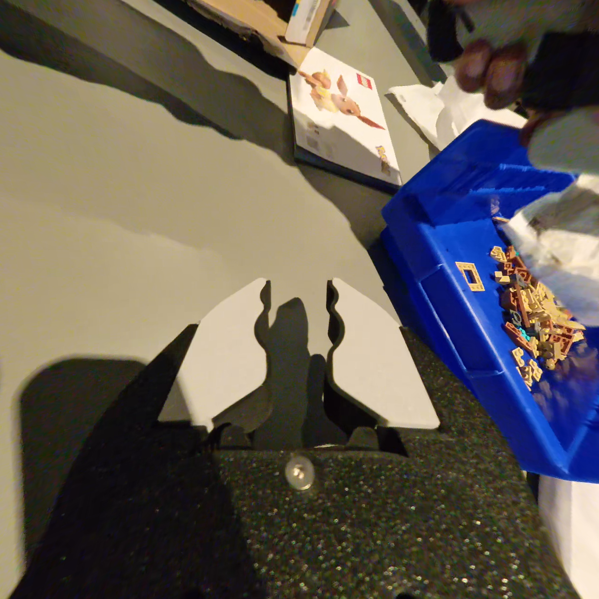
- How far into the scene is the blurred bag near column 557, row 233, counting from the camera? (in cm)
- The depth is 15.0 centimeters.
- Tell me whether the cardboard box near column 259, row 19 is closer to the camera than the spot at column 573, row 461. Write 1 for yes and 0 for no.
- 0
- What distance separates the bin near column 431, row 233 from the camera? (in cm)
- Roughly 17.9 centimeters from the viewpoint.
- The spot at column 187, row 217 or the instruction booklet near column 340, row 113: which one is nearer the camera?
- The spot at column 187, row 217 is the nearer one.
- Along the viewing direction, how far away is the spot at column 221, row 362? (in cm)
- Roughly 7.8 centimeters.
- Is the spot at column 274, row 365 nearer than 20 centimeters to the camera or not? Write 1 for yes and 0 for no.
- 1
